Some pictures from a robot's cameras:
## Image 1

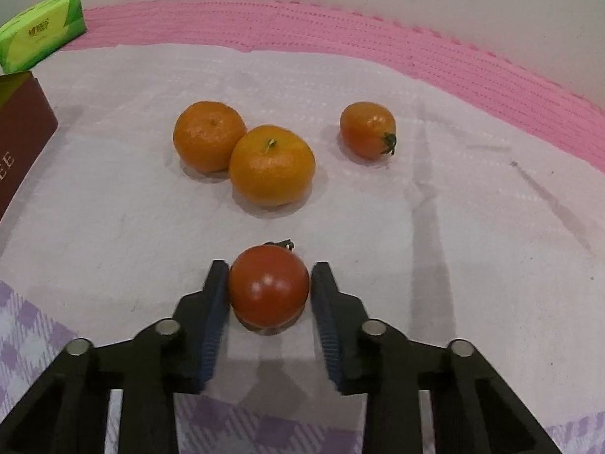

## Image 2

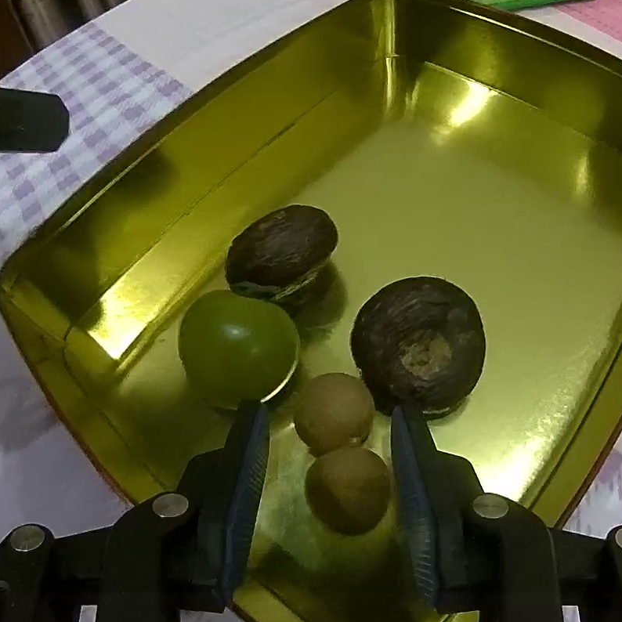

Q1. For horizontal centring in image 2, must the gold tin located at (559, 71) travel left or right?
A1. left

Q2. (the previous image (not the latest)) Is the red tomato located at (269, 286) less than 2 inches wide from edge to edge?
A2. yes

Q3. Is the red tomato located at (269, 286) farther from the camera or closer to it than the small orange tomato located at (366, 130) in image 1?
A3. closer

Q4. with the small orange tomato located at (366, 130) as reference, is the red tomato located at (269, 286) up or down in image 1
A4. down

